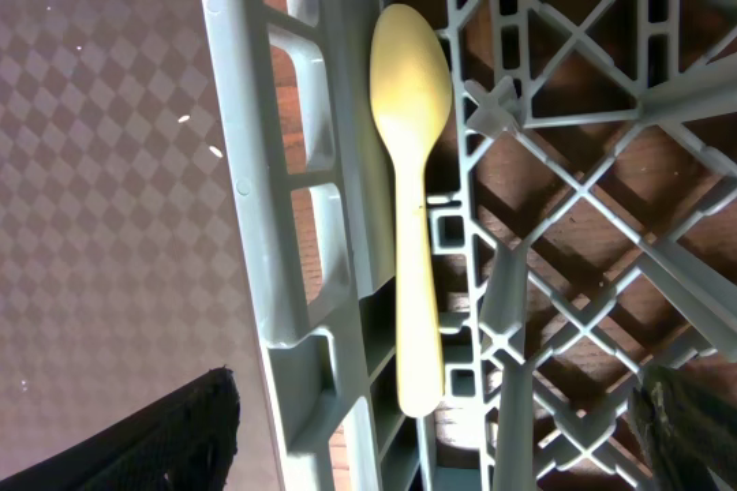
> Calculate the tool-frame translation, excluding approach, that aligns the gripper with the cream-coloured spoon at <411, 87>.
0.7 cm to the left, 5.7 cm up
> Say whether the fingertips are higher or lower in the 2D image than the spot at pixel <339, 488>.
higher
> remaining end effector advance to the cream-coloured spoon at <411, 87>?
about 8.7 cm
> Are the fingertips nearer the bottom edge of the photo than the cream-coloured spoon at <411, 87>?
yes
